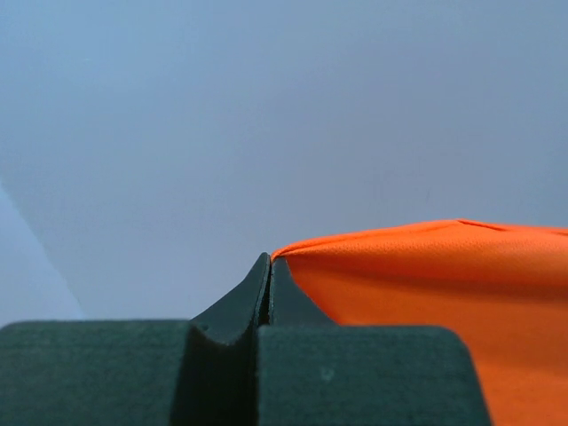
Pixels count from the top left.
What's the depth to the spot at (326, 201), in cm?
54.6

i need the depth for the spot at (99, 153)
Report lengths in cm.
49.2

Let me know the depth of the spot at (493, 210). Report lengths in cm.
56.2

